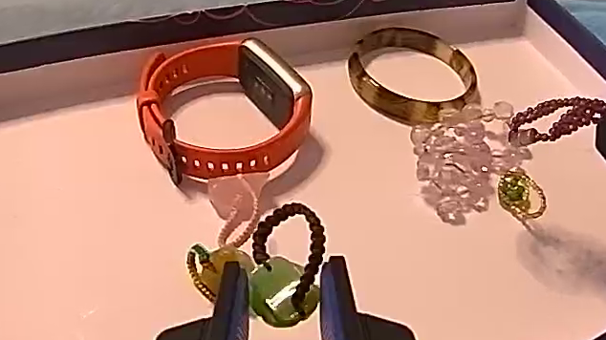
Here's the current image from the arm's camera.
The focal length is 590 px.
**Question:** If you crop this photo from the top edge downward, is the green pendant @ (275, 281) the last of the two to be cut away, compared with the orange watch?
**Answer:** Yes

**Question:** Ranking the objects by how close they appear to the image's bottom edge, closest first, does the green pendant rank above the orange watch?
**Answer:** Yes

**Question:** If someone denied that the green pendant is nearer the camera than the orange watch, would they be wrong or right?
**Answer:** Wrong

